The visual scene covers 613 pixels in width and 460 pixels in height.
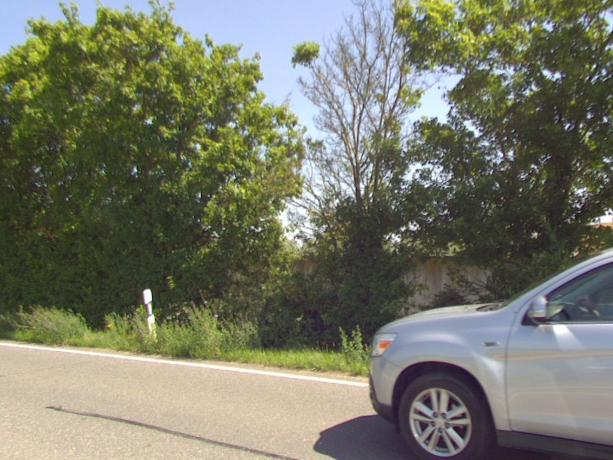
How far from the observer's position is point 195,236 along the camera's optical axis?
13378 millimetres

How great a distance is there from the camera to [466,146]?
9.95 m

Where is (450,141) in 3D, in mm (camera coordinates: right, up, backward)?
(2302, 1367, -9952)

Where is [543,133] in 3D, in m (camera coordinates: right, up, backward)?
(3.46, 1.37, -9.08)

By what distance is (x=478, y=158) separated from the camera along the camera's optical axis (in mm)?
9728

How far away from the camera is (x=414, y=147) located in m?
12.0

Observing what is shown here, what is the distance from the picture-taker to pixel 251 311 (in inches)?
456

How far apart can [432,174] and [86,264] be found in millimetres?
8383

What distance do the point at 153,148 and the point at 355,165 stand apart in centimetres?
452

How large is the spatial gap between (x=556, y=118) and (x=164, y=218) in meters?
8.21

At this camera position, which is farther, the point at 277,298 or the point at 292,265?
the point at 292,265

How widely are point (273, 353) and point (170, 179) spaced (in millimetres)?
5525

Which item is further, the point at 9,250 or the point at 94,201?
the point at 9,250

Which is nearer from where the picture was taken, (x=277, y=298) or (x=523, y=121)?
(x=523, y=121)

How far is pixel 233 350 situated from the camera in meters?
9.44

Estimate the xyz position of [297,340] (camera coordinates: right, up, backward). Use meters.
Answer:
(-0.14, -1.77, -10.19)

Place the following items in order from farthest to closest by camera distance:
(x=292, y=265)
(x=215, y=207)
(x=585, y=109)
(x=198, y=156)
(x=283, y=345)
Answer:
(x=198, y=156)
(x=292, y=265)
(x=215, y=207)
(x=283, y=345)
(x=585, y=109)

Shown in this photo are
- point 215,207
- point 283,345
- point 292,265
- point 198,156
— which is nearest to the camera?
point 283,345

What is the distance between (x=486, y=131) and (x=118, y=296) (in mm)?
8773

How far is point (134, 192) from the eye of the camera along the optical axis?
13.9 meters

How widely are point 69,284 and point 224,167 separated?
592cm

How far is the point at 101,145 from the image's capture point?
14102 millimetres

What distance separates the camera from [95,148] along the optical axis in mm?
17078
